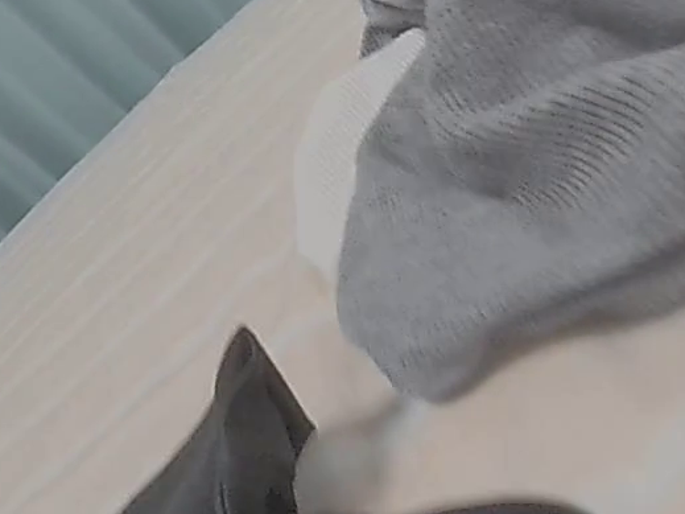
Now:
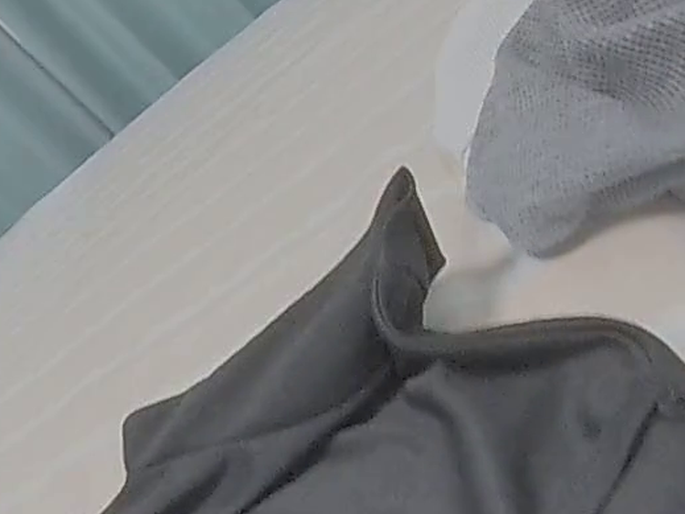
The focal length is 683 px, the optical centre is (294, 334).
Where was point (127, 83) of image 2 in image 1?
[10, 191]
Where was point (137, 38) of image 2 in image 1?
[14, 145]
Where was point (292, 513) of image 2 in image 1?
out of view
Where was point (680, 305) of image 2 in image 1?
[620, 467]
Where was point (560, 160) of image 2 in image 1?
[446, 286]
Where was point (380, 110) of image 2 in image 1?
[248, 214]
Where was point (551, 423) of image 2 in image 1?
out of view
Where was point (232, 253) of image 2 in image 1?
[100, 392]
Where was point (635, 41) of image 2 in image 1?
[525, 127]
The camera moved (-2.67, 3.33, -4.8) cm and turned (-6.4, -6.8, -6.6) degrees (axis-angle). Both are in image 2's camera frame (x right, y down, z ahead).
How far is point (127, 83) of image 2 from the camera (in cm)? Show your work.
In image 1: (10, 191)
Lens distortion: too large to triangulate
Estimated depth ~ 145.1 cm
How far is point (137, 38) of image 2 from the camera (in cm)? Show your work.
In image 1: (14, 145)
Lens distortion: too large to triangulate
Estimated depth ~ 138.8 cm
